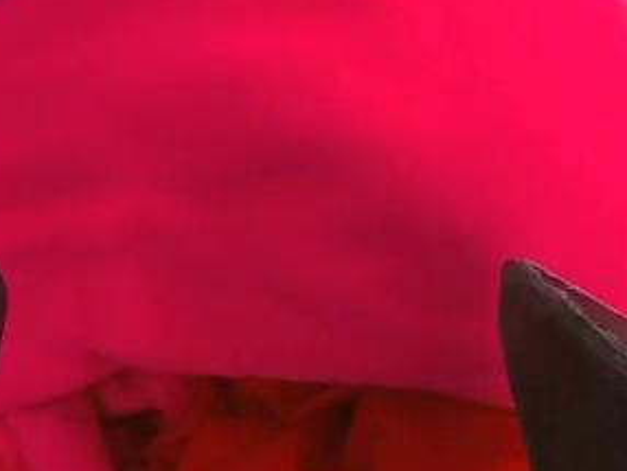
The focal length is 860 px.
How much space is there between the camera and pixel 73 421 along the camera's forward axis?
0.701 feet

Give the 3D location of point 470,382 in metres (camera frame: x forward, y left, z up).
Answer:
(0.177, -0.031, -0.029)

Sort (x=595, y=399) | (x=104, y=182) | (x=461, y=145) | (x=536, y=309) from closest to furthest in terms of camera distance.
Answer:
(x=595, y=399) → (x=536, y=309) → (x=461, y=145) → (x=104, y=182)

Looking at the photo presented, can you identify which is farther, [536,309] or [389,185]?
[389,185]

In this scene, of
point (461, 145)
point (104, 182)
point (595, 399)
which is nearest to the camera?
point (595, 399)

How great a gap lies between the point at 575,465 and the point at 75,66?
0.130 meters

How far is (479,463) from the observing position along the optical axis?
16.9cm

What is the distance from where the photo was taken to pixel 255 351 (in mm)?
186

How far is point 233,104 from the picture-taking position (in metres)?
0.171

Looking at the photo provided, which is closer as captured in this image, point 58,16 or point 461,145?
point 461,145

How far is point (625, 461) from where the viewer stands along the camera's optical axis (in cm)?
9.8

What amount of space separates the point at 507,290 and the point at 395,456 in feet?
0.157

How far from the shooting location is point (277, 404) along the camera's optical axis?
20.1 cm

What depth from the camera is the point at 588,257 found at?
16.3 centimetres

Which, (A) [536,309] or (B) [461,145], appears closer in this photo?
(A) [536,309]

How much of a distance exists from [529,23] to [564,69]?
0.036ft

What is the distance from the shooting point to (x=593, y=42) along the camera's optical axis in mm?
163

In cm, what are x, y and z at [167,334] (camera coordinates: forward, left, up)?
(19.2, 3.2, -2.1)

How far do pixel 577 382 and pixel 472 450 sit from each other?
0.063 meters

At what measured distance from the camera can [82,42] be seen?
0.606 feet

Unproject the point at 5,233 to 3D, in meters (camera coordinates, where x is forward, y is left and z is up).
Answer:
(0.196, 0.071, 0.001)

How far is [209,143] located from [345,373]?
0.181 ft

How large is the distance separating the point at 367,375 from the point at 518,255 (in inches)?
1.61
